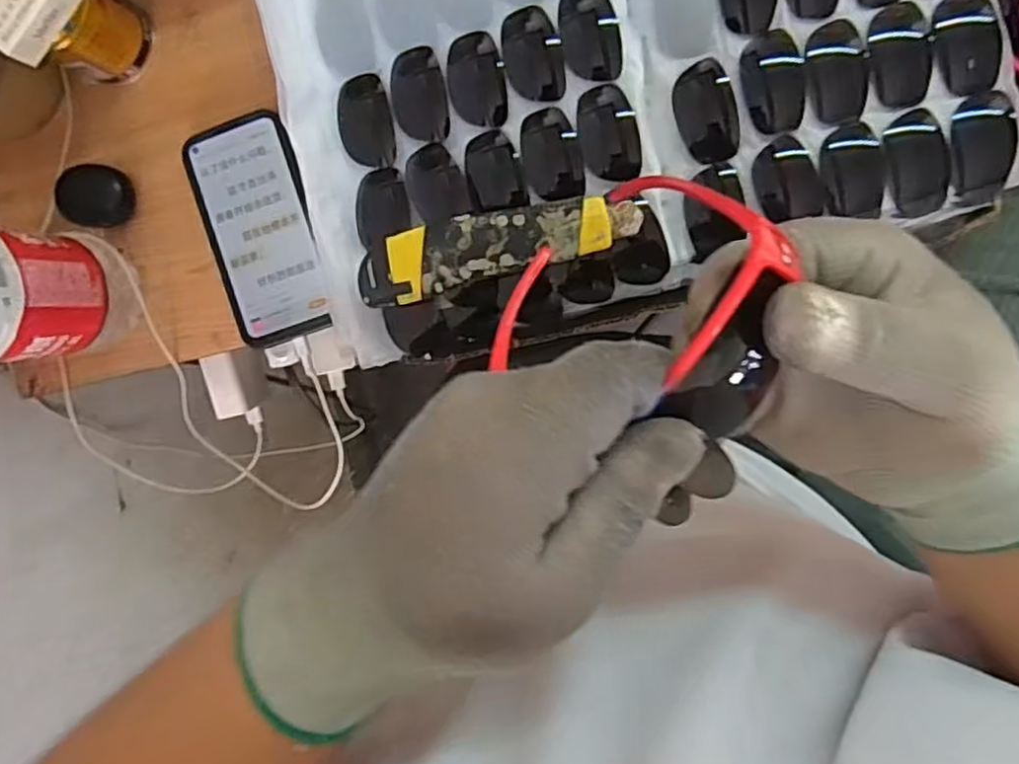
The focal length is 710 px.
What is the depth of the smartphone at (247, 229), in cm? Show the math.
Opposite edges: (227, 123), (295, 338)
Real size across the view: about 16.6 cm
Size in pixels = sqrt((295 - 227)^2 + (338 - 123)^2) = 225 px
Distance = focal length * real size / size in pixels = 710 * 16.6 / 225 = 52.4 cm
